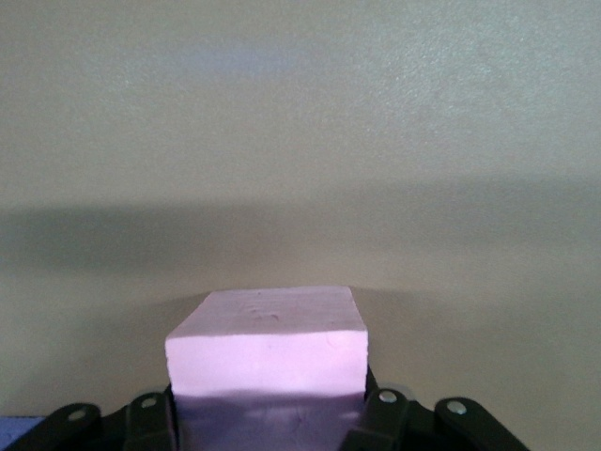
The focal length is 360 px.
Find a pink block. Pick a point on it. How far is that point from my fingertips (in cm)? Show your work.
Where the fingertips would meet: pixel (278, 359), depth ~ 16.4 cm
Pink block: pixel (268, 364), depth ~ 10.6 cm
Ahead = object depth - fingertip depth = 10.6 - 16.4 = -5.8 cm
Right of the fingertips ~ 0.1 cm
Down from the fingertips ~ -2.0 cm
Straight-line distance = sqrt(ahead**2 + right**2 + down**2) = sqrt((-5.8)**2 + 0.1**2 + (-2.0)**2) = 6.1 cm
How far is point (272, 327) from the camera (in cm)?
11.1
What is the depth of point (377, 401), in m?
0.110
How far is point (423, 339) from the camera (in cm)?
17.4
